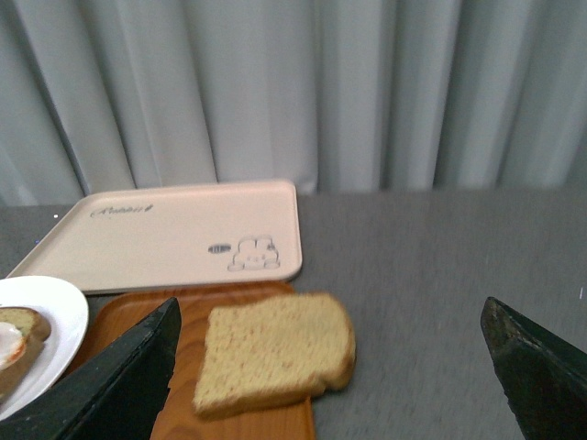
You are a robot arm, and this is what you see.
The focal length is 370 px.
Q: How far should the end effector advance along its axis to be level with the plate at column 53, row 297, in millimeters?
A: 230
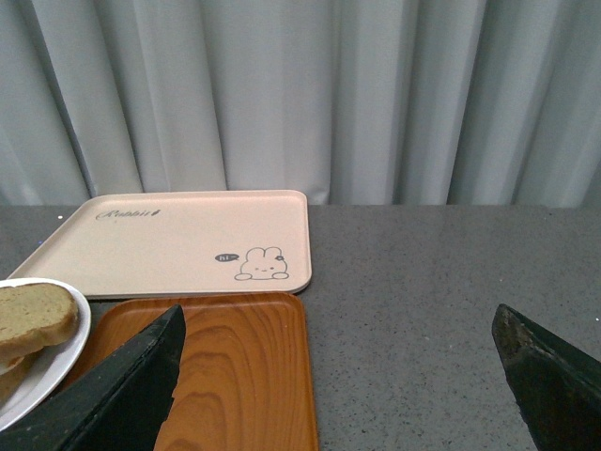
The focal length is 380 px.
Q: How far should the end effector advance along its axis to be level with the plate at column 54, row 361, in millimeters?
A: 160
